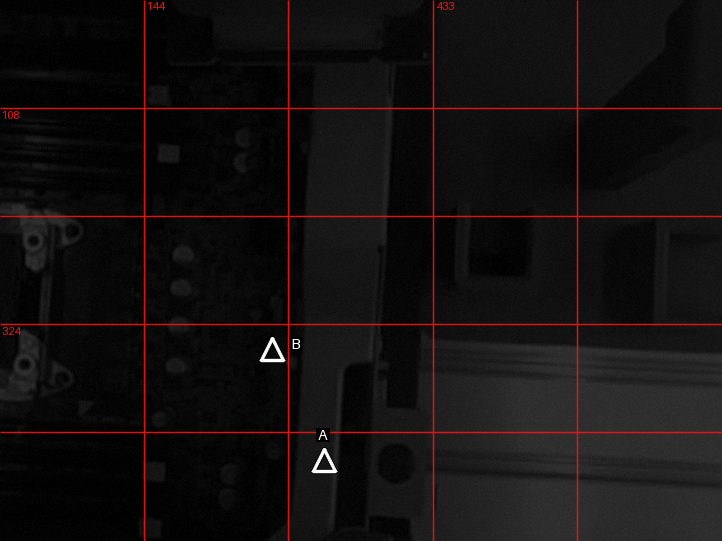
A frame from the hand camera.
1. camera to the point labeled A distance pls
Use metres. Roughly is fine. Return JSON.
{"result_m": 0.20}
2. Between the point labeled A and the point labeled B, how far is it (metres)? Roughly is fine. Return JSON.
{"result_m": 0.14}
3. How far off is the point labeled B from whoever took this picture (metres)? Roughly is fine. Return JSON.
{"result_m": 0.34}
